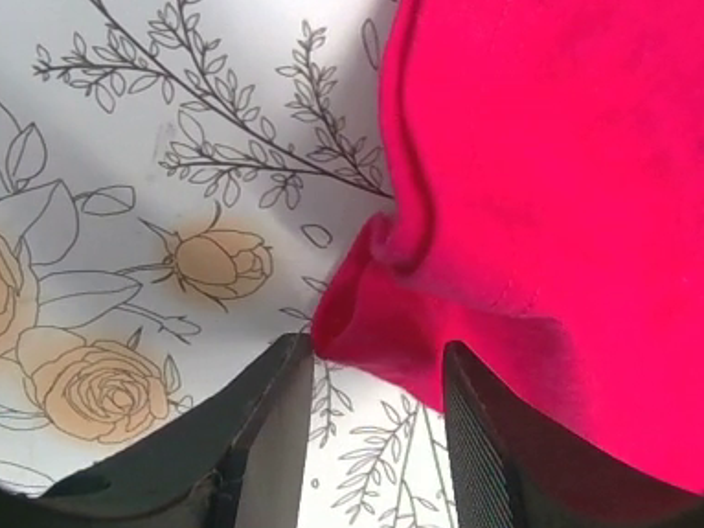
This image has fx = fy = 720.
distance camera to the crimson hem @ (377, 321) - 15.3 centimetres.
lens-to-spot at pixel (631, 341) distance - 17.1 centimetres.
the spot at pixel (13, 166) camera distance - 13.0 centimetres.
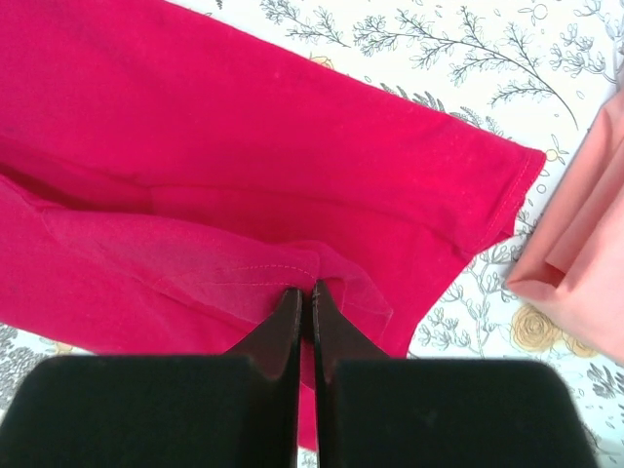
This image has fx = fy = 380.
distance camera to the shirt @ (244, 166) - 24.2 centimetres.
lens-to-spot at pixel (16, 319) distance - 24.9 centimetres.
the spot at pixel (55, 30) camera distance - 22.4 centimetres.
